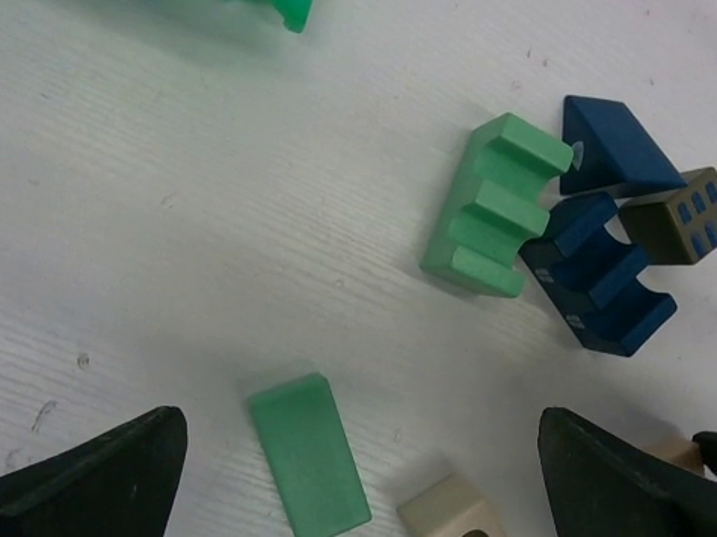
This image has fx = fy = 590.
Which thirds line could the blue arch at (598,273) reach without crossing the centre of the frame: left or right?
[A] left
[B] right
[B]
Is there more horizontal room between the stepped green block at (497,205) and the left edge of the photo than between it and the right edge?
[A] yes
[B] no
[A]
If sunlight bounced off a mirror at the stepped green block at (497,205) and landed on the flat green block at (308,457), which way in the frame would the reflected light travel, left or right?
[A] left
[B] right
[A]
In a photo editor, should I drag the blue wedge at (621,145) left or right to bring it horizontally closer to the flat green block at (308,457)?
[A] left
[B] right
[A]
